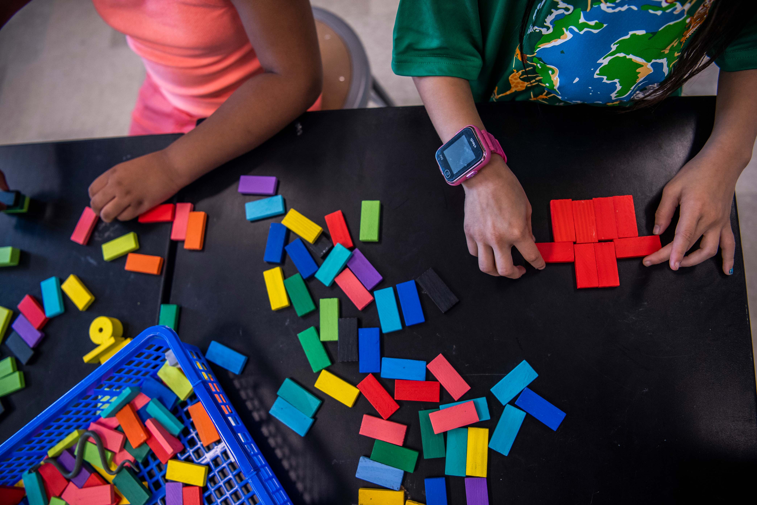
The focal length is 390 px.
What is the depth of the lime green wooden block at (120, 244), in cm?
77.1
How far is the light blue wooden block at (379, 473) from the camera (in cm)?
59.9
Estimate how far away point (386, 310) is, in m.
0.65
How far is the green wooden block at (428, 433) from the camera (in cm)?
60.3
